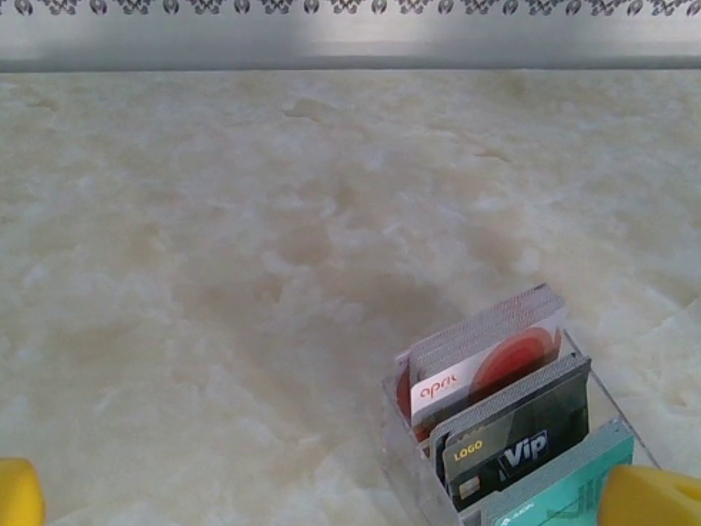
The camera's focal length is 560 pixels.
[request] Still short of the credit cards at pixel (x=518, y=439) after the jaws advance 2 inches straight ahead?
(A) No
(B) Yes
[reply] (B)
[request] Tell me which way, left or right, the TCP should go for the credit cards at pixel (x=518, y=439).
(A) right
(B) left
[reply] (A)
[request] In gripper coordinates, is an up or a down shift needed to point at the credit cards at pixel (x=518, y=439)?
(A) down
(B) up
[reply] (A)
